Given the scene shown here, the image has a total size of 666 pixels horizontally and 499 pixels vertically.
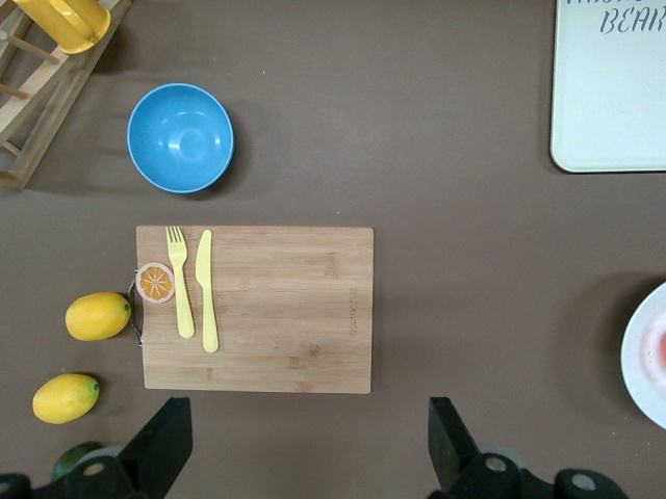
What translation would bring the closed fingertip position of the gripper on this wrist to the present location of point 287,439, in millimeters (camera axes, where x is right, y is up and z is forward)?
(-62, -215, 436)

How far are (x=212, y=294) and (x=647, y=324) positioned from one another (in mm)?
601

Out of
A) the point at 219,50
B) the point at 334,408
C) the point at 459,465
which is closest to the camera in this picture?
the point at 459,465

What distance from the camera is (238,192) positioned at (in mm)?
563

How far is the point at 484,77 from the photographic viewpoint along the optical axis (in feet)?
1.77

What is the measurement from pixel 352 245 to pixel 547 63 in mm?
358

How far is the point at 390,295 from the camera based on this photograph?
0.57m

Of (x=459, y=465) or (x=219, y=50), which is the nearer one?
(x=459, y=465)

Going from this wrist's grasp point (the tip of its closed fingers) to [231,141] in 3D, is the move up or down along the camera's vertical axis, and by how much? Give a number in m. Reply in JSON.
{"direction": "up", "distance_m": 0.205}

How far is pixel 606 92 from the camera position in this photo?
53.6 cm

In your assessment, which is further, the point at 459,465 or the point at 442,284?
the point at 442,284

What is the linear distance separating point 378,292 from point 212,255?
23.7cm

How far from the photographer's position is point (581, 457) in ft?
1.95

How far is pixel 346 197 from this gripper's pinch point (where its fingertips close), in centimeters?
42.1

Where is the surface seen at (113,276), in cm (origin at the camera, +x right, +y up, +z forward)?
(-32.1, -3.2, 57.9)

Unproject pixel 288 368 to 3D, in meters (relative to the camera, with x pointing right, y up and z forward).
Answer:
(-0.068, -0.164, 0.576)

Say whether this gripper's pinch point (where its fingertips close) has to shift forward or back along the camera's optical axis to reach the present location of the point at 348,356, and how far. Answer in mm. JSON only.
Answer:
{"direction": "forward", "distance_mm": 408}

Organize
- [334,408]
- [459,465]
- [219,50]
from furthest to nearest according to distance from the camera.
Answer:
1. [334,408]
2. [219,50]
3. [459,465]

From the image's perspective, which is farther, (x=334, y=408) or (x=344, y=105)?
(x=334, y=408)

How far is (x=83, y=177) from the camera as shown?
1.853 ft

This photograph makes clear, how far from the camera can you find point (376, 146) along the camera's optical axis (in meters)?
0.55

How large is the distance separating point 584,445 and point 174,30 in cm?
83.0

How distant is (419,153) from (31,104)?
49.8 cm

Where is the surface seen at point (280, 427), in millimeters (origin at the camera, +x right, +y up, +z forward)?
(-83, -259, 598)

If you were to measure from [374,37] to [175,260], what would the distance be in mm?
405

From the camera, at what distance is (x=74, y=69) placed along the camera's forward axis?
52.7 centimetres

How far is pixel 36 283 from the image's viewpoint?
0.58m
